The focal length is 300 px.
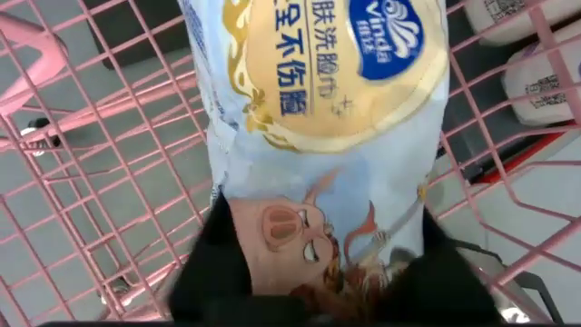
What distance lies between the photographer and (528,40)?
275 mm

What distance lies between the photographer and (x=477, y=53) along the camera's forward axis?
0.286 meters

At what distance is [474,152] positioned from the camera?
289mm

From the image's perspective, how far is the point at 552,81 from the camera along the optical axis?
0.238 metres

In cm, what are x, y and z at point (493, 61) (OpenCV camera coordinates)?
(19.7, -10.2, 28.5)

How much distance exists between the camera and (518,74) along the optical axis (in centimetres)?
26.3

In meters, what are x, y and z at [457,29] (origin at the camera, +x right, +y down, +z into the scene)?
(0.160, -0.130, 0.280)

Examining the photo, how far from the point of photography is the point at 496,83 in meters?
0.284

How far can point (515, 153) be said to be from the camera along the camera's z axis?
0.949 feet

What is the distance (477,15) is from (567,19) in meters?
0.061

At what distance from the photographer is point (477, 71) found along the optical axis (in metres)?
0.285

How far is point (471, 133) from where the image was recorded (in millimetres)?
289

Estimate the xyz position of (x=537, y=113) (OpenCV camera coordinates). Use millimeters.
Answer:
(224, -49, 267)
